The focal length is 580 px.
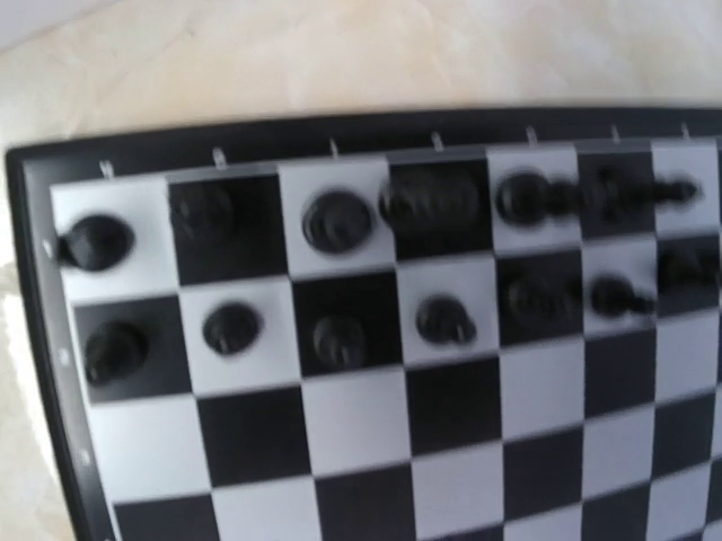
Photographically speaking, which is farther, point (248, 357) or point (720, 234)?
point (720, 234)

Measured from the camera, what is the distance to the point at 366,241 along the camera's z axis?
6.54 inches

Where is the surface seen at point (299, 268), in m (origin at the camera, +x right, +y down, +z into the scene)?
(-0.016, -0.001, 0.164)

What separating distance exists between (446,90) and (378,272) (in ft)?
0.215

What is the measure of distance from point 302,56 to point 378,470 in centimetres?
13.2

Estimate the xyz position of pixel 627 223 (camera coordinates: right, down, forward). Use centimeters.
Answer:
(9.2, -1.6, 18.3)

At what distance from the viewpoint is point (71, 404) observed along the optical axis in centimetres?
15.6

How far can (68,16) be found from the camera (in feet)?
0.514

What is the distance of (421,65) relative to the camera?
18.1 centimetres

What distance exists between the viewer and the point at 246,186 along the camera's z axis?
159 mm

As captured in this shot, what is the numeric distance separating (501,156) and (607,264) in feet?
0.174

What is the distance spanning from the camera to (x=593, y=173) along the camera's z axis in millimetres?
179

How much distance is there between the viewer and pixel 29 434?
0.170 meters

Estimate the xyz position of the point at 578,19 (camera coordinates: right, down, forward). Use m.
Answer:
(0.080, -0.090, 0.190)

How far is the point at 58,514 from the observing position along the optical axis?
0.572 ft

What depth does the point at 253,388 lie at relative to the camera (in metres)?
0.166

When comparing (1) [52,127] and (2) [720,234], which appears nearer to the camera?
(1) [52,127]

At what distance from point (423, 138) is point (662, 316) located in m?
0.108

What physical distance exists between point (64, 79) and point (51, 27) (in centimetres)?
1.7

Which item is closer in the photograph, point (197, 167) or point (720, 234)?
point (197, 167)

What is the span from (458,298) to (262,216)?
0.064 m
